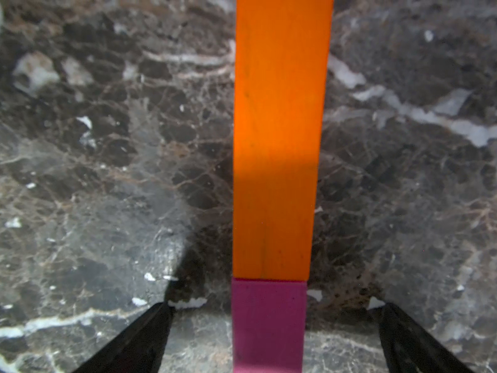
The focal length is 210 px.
Query: For this image, determine the depth of the pink block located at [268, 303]. [m] A rough figure will do. Leave out the unit.
Result: 0.08
Query: To line the hand up with the top orange bar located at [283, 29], how far left or right, and how far up or down in m? A rough figure will do.
Result: 0.00 right, 0.10 up
Query: Would the gripper still be short of the top orange bar after advancing 0.03 m in the direction it points?
Result: nope
Query: In camera terms, does the TCP go up or down to point at the pink block?
Result: up
